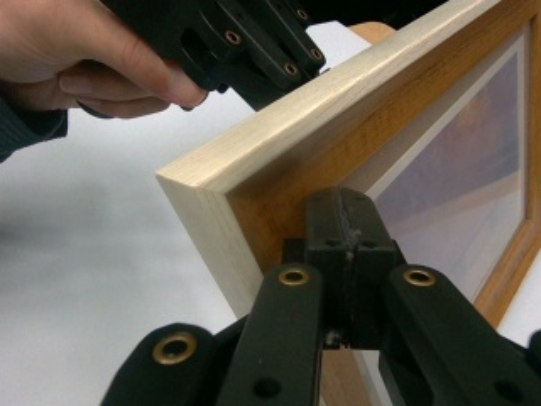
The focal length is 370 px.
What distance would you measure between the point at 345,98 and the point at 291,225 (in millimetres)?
38

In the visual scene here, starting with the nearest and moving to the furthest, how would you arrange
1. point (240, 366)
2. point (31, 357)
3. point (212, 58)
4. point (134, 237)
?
point (240, 366), point (212, 58), point (31, 357), point (134, 237)

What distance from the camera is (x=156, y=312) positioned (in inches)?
10.22

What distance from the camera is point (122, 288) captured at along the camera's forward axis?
0.273m

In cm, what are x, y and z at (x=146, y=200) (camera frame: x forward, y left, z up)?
(33.0, 10.8, 0.2)

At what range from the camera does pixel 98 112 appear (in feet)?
0.637

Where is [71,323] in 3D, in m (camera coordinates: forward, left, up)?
(0.257, 0.133, -0.082)

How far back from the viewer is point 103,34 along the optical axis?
0.135 metres

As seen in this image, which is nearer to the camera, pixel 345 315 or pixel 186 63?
pixel 345 315

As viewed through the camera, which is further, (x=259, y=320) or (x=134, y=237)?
(x=134, y=237)

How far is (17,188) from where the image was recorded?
34.7cm

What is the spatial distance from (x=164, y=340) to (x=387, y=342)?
42mm

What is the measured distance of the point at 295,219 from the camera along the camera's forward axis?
0.321 ft

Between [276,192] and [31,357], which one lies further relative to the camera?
[31,357]

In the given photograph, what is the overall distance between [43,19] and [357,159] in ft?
0.403

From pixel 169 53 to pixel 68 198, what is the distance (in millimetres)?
254

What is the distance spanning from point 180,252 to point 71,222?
10.1 centimetres

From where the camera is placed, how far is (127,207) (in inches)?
12.84

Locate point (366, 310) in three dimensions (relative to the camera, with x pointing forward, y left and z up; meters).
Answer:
(0.077, -0.020, -0.023)

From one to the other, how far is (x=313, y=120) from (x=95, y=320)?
0.232m

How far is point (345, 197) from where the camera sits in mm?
97

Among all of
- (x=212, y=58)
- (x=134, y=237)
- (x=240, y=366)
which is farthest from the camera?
(x=134, y=237)

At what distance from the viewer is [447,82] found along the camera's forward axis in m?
0.159
